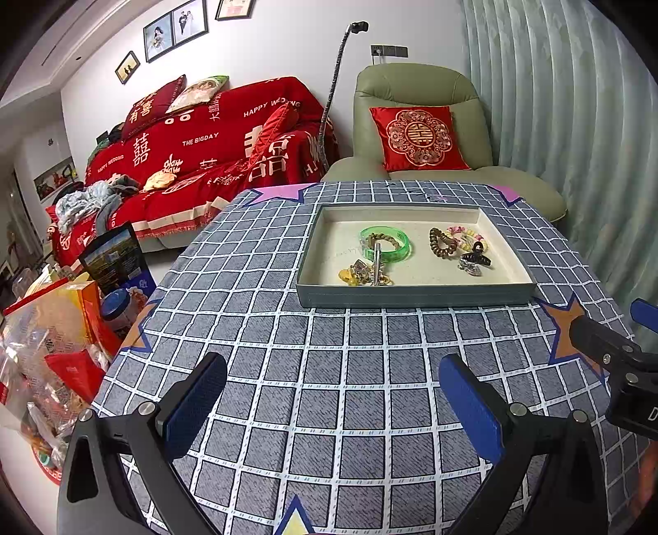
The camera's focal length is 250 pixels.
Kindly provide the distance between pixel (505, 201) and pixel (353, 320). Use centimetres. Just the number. 51.4
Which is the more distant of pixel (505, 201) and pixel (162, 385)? pixel (505, 201)
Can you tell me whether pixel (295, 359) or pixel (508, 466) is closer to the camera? pixel (508, 466)
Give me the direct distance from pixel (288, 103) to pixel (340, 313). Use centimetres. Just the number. 112.9
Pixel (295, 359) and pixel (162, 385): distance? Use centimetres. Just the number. 15.7
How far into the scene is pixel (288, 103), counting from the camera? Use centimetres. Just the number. 96.4
